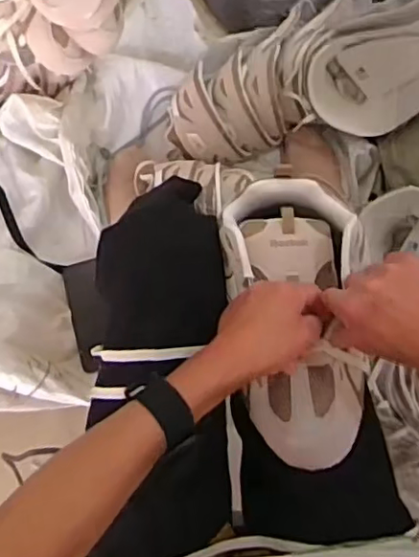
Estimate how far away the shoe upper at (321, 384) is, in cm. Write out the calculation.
Edge pixels: (284, 179), (303, 470)
Physical size ≈ 25.0 cm
Apparent size = √((303 - 284)² + (470 - 179)²) = 292 px
Focal length ≈ 590 px
Distance from the camera = focal length · physical size / apparent size = 590 · 25.0 / 292 = 50.5 cm
